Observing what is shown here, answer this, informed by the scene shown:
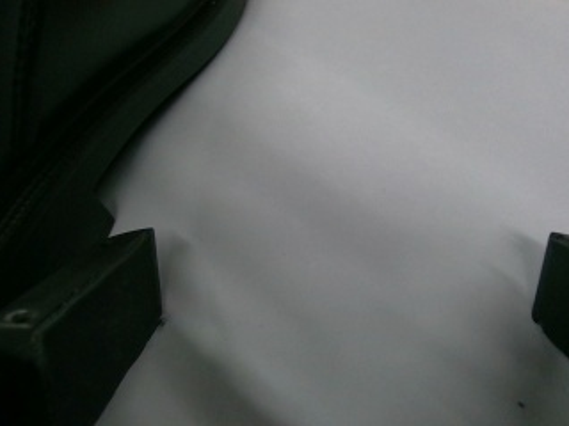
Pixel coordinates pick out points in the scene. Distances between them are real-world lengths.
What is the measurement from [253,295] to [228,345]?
16mm

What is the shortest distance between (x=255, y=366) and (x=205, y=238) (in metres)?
0.040

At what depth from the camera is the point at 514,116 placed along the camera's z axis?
0.125m

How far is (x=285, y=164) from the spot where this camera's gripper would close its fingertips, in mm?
32

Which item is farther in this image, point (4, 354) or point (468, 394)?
point (468, 394)

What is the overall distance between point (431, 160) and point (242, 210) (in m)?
0.063

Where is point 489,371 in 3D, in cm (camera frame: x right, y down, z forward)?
(5.6, 4.3, 10.1)

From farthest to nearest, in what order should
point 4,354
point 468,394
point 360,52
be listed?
point 360,52 > point 468,394 > point 4,354

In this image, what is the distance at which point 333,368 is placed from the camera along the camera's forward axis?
0.107 metres

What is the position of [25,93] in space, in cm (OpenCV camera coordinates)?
(-5.9, -2.8, 9.2)

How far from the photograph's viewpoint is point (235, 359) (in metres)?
0.111

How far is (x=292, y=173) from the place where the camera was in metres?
0.128

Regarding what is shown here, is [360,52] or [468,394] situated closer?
[468,394]

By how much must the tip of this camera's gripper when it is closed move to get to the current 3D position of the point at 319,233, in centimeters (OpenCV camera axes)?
(-0.5, 0.0, 0.9)

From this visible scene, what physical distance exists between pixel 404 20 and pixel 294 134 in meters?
0.063

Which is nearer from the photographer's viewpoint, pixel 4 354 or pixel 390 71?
pixel 4 354

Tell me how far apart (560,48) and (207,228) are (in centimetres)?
13.8

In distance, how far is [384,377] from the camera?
105 millimetres

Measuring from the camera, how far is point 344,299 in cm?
11.3

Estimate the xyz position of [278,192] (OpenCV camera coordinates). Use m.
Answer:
(-0.002, -0.007, 0.126)

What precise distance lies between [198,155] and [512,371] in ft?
0.364

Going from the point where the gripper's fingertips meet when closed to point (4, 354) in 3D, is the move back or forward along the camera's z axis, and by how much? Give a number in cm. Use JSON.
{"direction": "back", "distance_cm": 5.7}

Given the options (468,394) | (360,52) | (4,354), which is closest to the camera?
(4,354)

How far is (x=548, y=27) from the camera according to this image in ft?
0.443

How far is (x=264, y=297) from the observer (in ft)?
0.381

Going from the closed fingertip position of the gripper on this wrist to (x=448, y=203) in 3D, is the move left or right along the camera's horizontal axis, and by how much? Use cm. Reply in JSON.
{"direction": "right", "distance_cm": 3.6}

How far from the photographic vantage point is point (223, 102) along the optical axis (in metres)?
0.129
